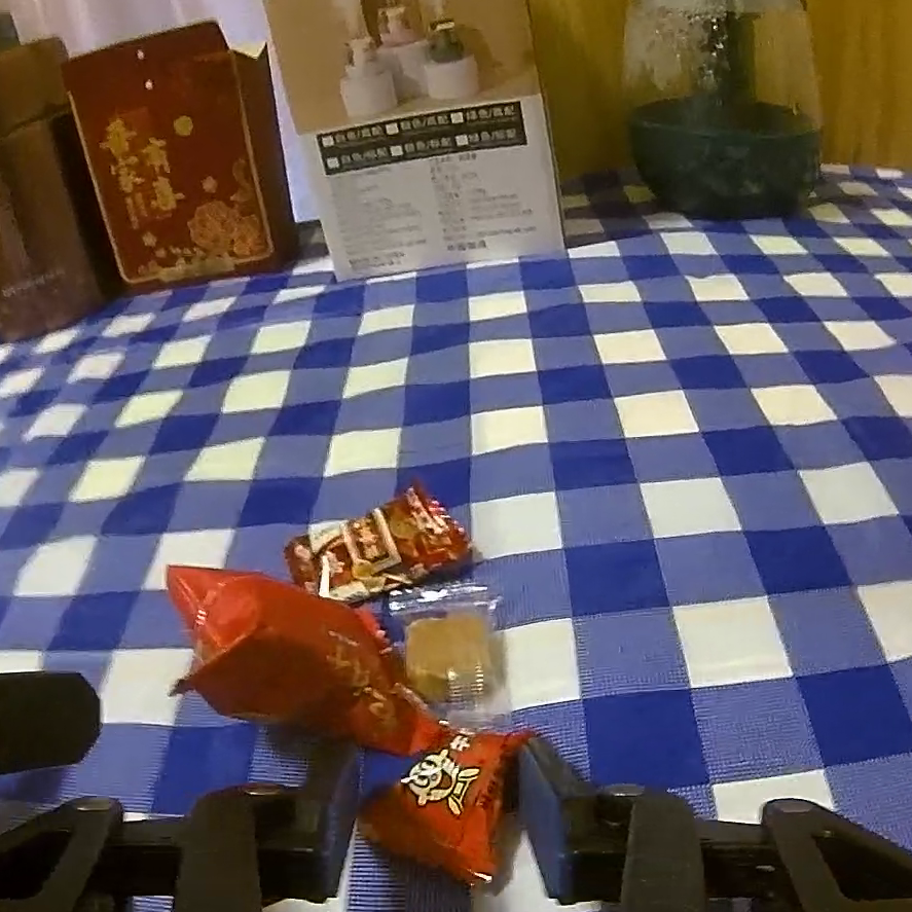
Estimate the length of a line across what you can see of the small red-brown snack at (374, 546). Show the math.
Actual size ≈ 2.4 cm
Endpoints: (361, 517), (393, 588)
Size in pixels = √((393 − 361)² + (588 − 517)²) = 78 px
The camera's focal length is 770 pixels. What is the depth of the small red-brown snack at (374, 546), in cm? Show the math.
Depth = focal length × actual size / size in pixels = 770 × 2.4 / 78 = 23.7 cm
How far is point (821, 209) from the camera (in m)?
0.419
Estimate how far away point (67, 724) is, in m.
0.134
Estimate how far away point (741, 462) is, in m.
0.242
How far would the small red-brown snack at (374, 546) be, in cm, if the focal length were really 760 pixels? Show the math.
Depth = focal length × actual size / size in pixels = 760 × 2.4 / 78 = 23.4 cm
